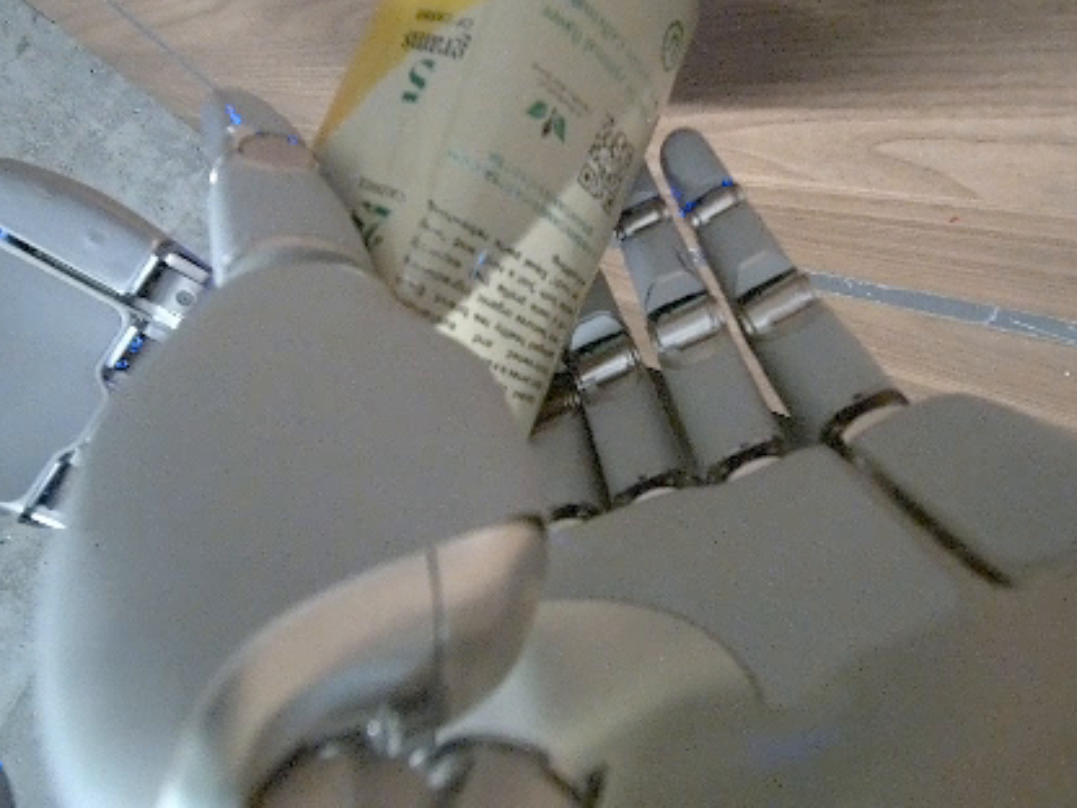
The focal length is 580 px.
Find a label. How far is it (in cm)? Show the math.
Pixel: (521, 53)
Opposite edges: (354, 62), (629, 175)
Size in pixels = sqrt((629 - 354)^2 + (175 - 62)^2) = 297 px
Actual size: about 5.4 cm
Distance from the camera = focal length * actual size / size in pixels = 580 * 5.4 / 297 = 10.5 cm
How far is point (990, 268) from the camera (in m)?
0.228
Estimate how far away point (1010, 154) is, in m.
0.179
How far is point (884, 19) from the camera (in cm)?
16.1
